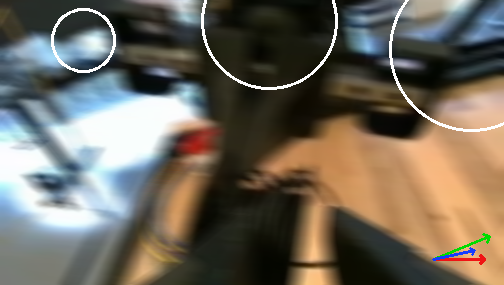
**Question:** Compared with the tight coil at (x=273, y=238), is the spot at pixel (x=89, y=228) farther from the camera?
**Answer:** Yes.

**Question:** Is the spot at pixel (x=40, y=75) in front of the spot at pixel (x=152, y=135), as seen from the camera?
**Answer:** Yes.

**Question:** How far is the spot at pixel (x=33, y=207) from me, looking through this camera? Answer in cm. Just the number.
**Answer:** 267

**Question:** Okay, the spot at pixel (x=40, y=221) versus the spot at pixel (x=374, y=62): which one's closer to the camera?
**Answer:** spot at pixel (x=374, y=62)

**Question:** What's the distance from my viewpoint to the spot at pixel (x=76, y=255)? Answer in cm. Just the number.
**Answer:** 199

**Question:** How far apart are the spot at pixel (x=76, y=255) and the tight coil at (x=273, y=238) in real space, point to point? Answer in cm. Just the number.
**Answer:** 223

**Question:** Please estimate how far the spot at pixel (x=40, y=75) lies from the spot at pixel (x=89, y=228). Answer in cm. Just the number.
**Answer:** 100

